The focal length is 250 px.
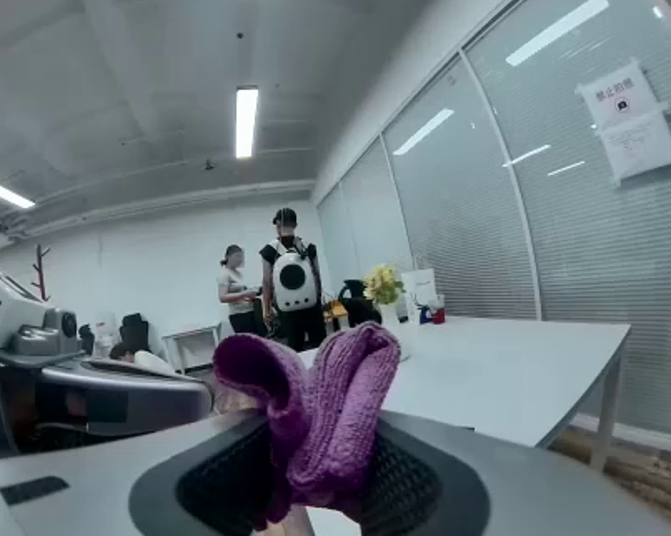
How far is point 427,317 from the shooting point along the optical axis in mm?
1274

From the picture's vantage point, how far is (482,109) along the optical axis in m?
1.34

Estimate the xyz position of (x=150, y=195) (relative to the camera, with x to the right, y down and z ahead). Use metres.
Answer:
(-3.022, -1.269, 3.505)

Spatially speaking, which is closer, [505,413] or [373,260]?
[505,413]

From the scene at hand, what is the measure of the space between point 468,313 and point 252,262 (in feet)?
11.17

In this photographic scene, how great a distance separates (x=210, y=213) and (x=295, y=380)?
4.67 metres

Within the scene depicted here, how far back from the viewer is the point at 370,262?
118.45 inches

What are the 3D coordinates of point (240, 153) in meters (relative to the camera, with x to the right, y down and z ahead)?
(-1.243, -1.556, 3.121)

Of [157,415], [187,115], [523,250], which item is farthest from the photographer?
[187,115]

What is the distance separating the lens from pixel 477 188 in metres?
1.53

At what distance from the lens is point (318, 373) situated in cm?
9.0

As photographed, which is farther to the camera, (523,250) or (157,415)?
(523,250)

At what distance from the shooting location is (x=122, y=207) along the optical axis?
3.37 m

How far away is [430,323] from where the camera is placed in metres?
1.23

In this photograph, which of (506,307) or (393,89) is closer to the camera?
(506,307)

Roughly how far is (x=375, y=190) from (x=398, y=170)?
46.2cm

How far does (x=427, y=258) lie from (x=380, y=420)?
7.050 ft

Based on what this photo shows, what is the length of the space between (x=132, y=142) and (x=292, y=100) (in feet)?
7.67

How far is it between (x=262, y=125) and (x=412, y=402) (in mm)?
3906

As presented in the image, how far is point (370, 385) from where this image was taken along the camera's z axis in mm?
88

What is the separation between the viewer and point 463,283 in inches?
68.96

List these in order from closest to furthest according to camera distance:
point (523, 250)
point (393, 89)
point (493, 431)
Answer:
1. point (493, 431)
2. point (523, 250)
3. point (393, 89)

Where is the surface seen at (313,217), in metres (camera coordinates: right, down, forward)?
(-0.388, -0.936, 4.586)
